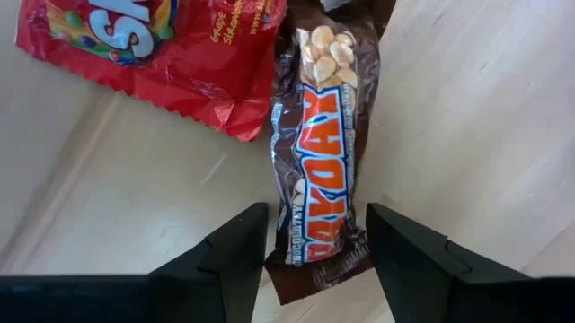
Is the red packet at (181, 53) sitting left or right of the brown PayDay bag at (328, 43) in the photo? Left.
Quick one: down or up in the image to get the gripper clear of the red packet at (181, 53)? Down.
